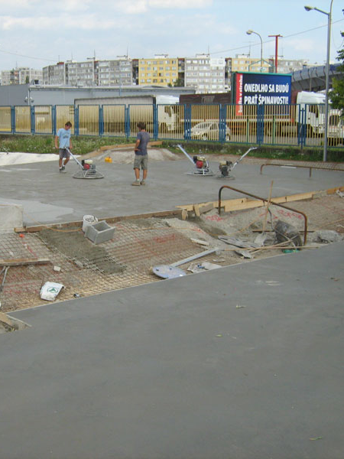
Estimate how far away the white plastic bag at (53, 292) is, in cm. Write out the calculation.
Endpoints: (41, 287), (64, 287)
Actual size ≈ 33.9 cm
Size in pixels = 64 - 41 = 23 px
Focal length ≈ 570 px
Distance = focal length * actual size / size in pixels = 570 * 33.9 / 23 = 840.1 cm
